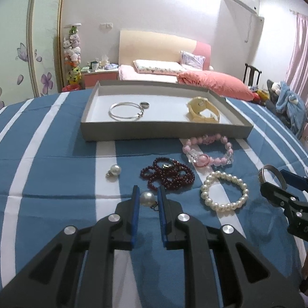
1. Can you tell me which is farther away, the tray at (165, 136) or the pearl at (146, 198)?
Comparing the tray at (165, 136) with the pearl at (146, 198), the object at greater depth is the tray.
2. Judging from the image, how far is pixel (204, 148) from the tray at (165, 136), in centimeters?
The distance separating pixel (204, 148) and the tray at (165, 136) is roughly 6.7 cm.
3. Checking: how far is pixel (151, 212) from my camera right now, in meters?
The z-distance from the camera to pixel (151, 212) is 0.144 m.
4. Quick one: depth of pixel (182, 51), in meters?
Relative to the camera, pixel (182, 51) sits at a depth of 1.795 m.
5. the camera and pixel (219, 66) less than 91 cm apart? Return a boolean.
False
